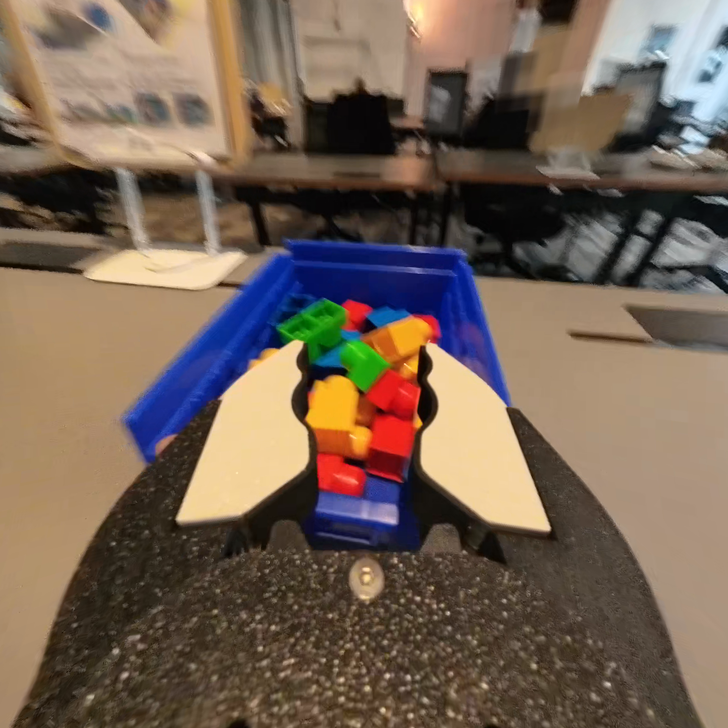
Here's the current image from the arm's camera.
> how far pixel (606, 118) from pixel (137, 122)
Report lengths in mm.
The distance from pixel (606, 118) to pixel (137, 122) is 1743 millimetres.
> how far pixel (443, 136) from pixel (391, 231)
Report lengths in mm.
The distance from pixel (443, 136) to pixel (391, 231) is 1176 millimetres.
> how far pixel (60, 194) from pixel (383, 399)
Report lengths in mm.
The distance from pixel (60, 194) to pixel (383, 399) is 3214 millimetres.
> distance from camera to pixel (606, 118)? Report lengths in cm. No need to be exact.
From the lens, pixel (606, 118) is about 130 centimetres away.
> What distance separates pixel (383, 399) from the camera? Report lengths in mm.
The distance from the camera to pixel (383, 399) is 248 millimetres.
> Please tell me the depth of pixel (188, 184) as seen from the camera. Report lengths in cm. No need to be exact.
From the lens, pixel (188, 184) is about 452 centimetres away.
